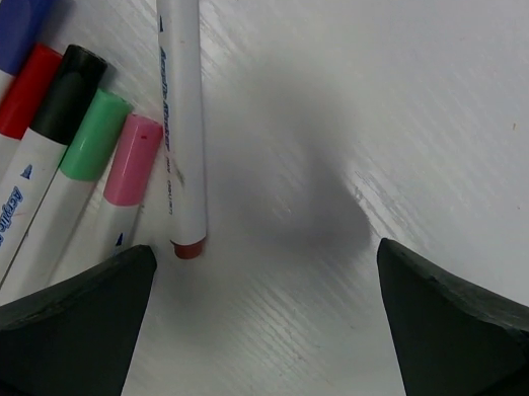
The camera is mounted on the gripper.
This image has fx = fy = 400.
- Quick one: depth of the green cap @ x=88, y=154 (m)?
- About 0.132 meters
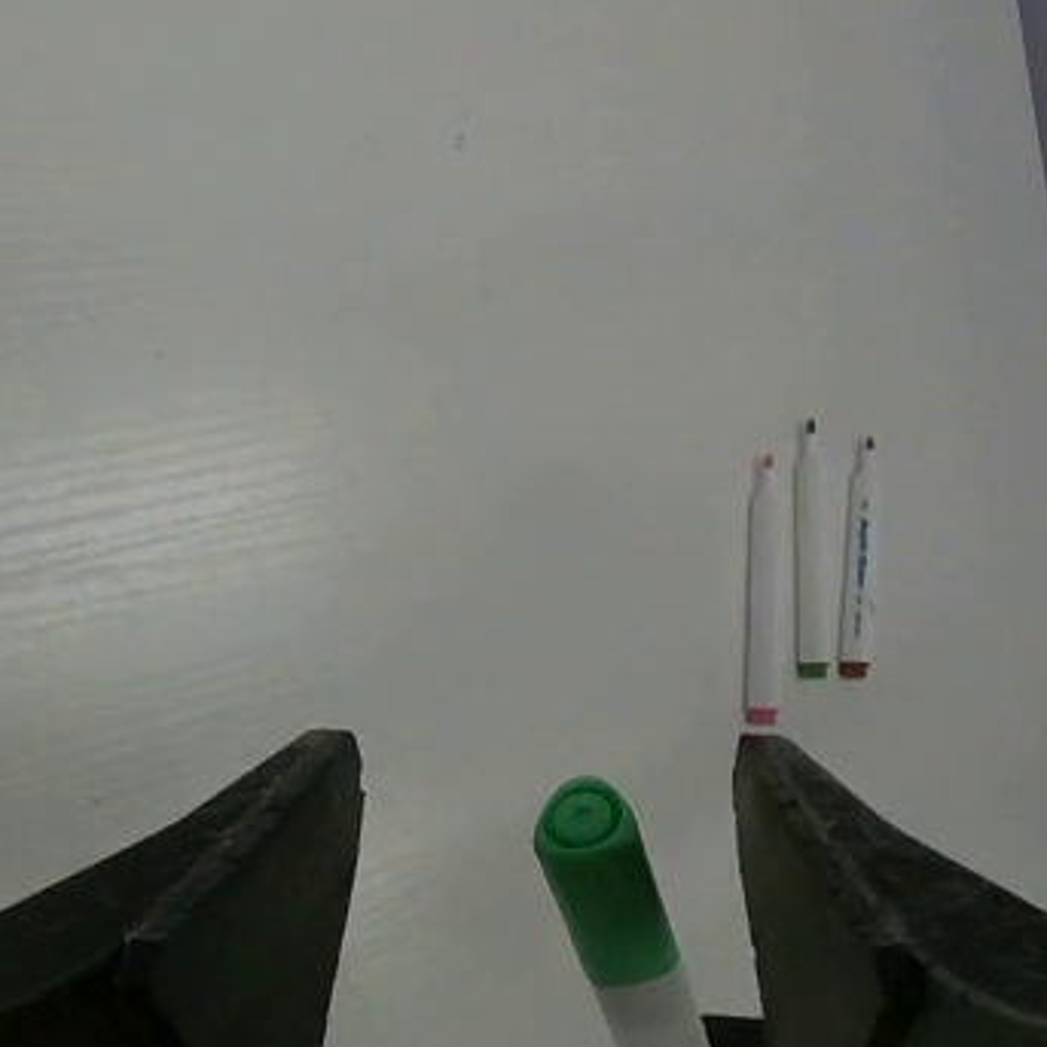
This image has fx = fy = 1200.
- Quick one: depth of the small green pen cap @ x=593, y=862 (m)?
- About 0.137 meters
